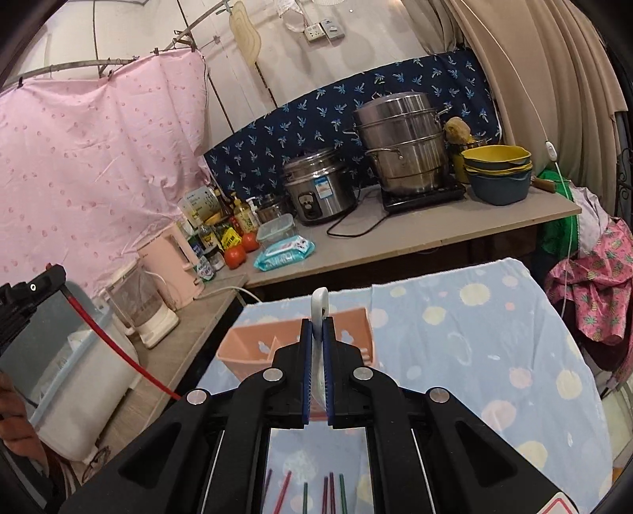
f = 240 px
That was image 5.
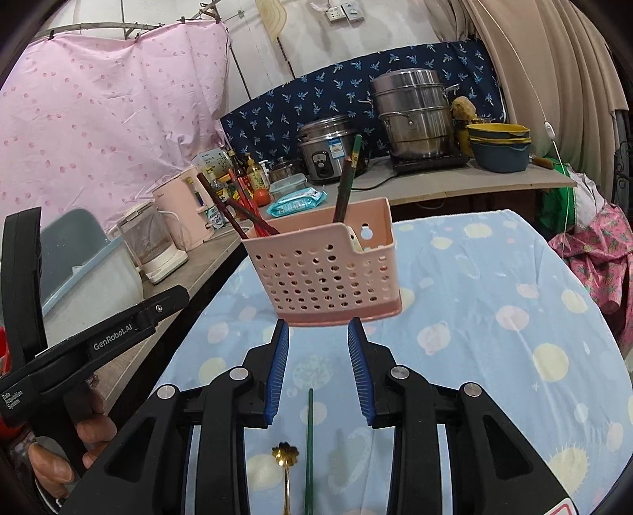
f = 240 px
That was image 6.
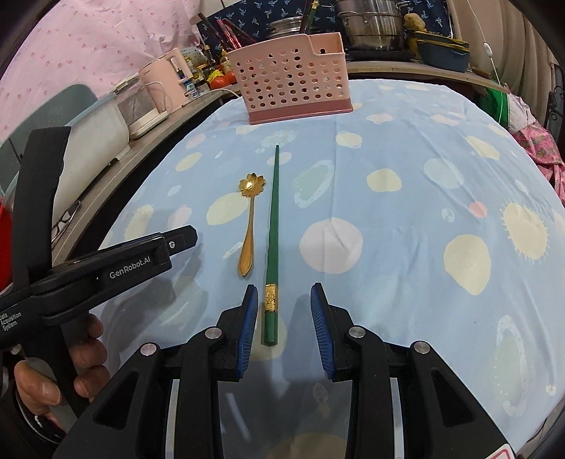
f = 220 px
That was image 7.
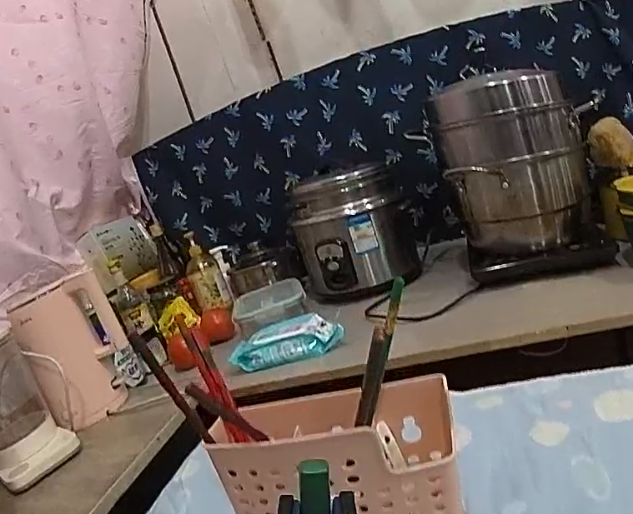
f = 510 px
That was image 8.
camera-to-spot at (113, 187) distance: 134.2 cm
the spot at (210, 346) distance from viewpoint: 108.8 cm
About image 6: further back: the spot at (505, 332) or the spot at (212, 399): the spot at (505, 332)
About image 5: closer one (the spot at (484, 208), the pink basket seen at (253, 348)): the pink basket seen at (253, 348)
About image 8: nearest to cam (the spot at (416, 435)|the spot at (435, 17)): the spot at (416, 435)
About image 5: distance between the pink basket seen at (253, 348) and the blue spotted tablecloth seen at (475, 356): 32.6 cm
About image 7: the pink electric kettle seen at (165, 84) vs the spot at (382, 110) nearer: the spot at (382, 110)
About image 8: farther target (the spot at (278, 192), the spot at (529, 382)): the spot at (278, 192)
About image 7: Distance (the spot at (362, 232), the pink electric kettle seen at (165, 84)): 84.3 cm
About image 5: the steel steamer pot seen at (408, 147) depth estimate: 62.4 cm
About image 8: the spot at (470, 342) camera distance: 71.0 cm
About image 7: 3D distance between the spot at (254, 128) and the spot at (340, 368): 36.2 cm
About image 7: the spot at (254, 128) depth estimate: 33.5 cm
